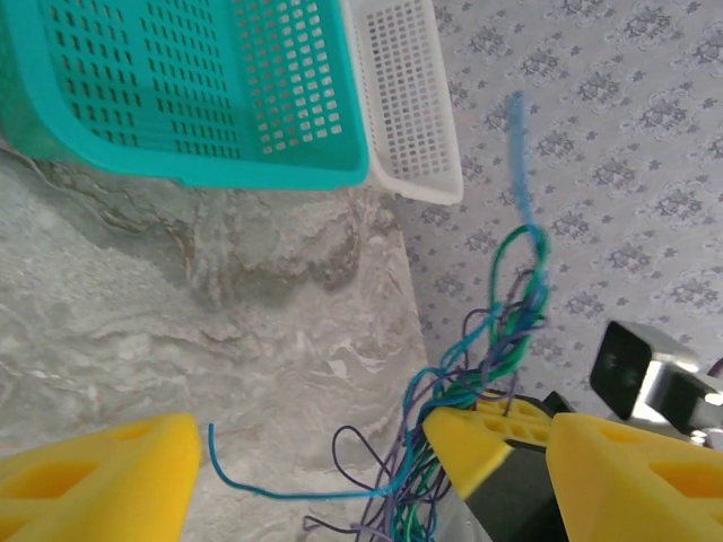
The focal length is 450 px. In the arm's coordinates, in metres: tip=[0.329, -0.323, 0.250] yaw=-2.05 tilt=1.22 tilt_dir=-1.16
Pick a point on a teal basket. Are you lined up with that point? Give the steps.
Teal basket: pixel (201, 93)
Spot straight below the gripper: left of the image
Gap right in the image ≈ 0.088 m
Gap up in the image ≈ 0.272 m
Image right, in the arm's axes = (cos(yaw), sin(yaw)) = (cos(-2.05), sin(-2.05)) = (-0.461, -0.887)
Image up, in the arm's axes = (-sin(yaw), cos(yaw)) = (0.887, -0.461)
Move = gap right × image right + gap up × image up = 0.088 × (-0.461, -0.887) + 0.272 × (0.887, -0.461) = (0.201, -0.203) m
Target = tip + move = (0.329, -0.323) + (0.201, -0.203) = (0.530, -0.526) m
Distance to move = √(0.201² + (-0.203)²) = 0.286 m
Lined up (within 0.02 m)? 0.286 ≥ 0.02, so no
